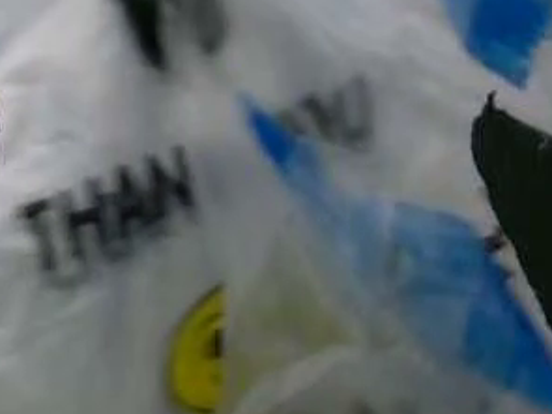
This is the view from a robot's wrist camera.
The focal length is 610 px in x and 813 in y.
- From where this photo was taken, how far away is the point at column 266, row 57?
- That's 15.5 inches.
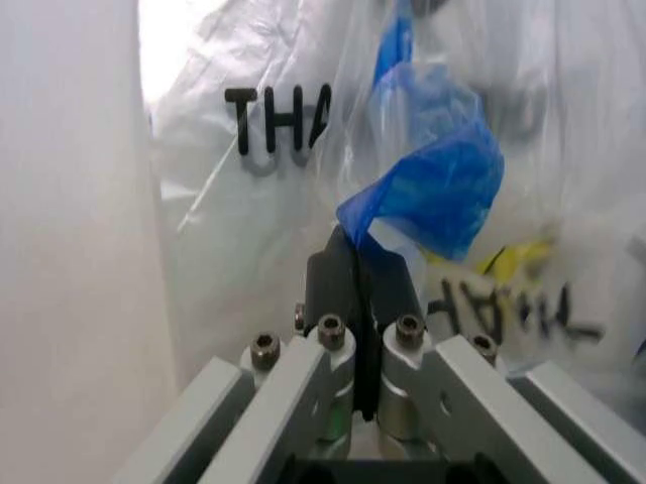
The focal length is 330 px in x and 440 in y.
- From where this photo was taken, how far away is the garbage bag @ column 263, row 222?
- That's 8.8 inches.
